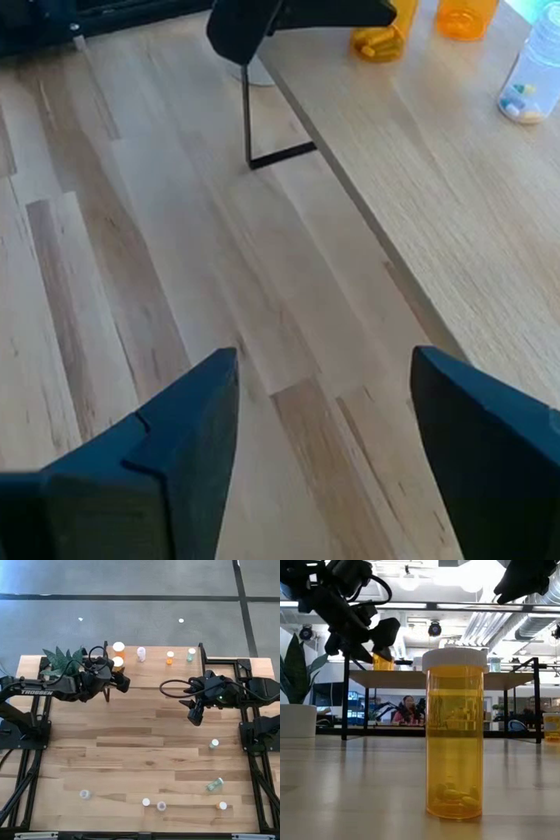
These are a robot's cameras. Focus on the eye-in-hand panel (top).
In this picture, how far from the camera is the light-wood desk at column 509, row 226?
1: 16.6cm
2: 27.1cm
2
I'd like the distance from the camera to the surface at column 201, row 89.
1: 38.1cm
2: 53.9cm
2
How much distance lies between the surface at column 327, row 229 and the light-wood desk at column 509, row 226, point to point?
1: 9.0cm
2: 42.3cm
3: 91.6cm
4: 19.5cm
4
